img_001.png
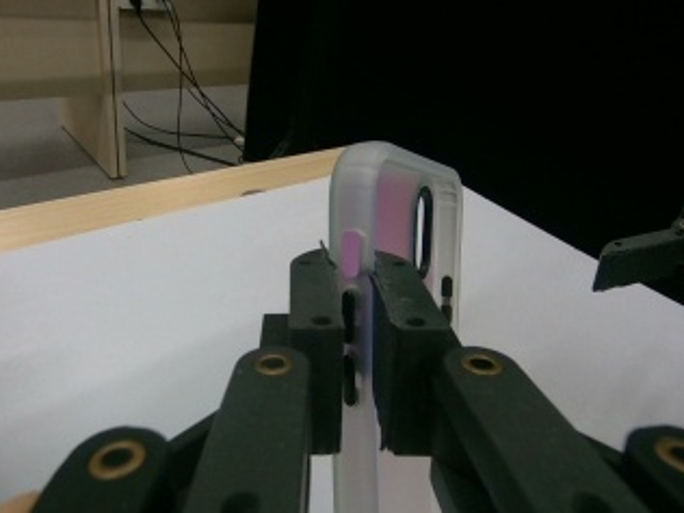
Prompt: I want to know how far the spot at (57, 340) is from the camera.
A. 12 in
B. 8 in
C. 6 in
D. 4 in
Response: A.

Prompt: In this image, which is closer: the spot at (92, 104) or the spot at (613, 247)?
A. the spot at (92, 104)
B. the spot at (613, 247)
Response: B.

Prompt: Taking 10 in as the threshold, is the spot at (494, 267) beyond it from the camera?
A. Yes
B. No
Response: A.

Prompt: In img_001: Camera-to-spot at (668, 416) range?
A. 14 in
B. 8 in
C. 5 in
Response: A.

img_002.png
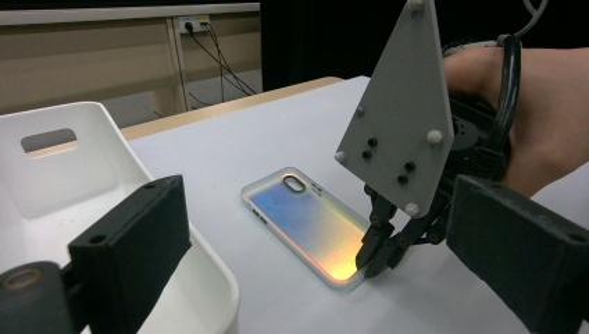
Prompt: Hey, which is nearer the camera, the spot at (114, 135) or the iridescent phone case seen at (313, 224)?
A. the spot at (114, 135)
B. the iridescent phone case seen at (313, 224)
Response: A.

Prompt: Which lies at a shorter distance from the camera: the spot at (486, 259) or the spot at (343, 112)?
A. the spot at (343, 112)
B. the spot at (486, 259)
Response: B.

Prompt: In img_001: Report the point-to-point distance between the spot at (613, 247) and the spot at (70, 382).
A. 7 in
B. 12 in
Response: B.

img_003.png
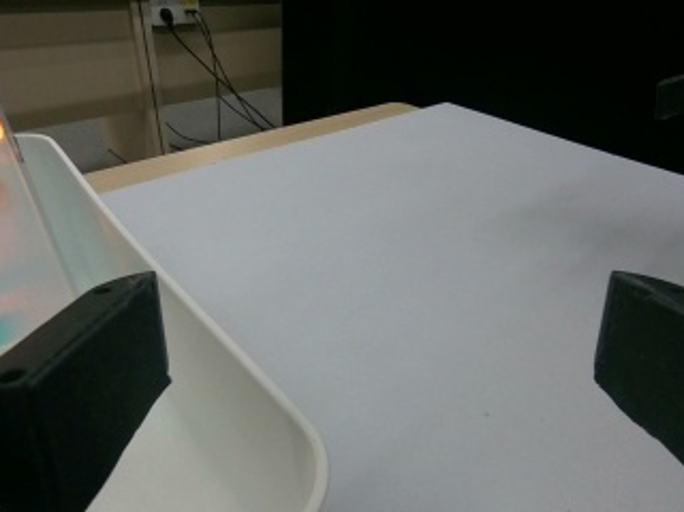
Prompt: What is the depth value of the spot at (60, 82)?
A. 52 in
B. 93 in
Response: A.

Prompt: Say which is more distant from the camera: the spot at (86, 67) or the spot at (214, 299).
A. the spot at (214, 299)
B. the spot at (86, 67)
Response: B.

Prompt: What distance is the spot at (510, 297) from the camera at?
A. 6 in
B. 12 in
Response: B.

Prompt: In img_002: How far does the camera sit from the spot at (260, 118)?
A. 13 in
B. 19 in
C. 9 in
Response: B.

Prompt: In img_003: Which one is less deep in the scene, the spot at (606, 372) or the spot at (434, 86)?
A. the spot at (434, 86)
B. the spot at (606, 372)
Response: B.

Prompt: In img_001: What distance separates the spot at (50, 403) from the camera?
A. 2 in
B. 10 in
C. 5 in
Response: B.

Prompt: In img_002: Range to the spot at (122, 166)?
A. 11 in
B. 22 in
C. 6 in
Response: A.

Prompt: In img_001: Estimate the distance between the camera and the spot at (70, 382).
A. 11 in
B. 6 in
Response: A.

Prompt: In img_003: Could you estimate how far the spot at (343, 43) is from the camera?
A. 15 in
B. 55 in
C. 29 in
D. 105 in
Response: B.

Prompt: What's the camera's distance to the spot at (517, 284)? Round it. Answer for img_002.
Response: 3 in.

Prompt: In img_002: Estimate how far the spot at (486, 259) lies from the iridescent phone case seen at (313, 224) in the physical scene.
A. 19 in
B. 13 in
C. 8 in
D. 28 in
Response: C.

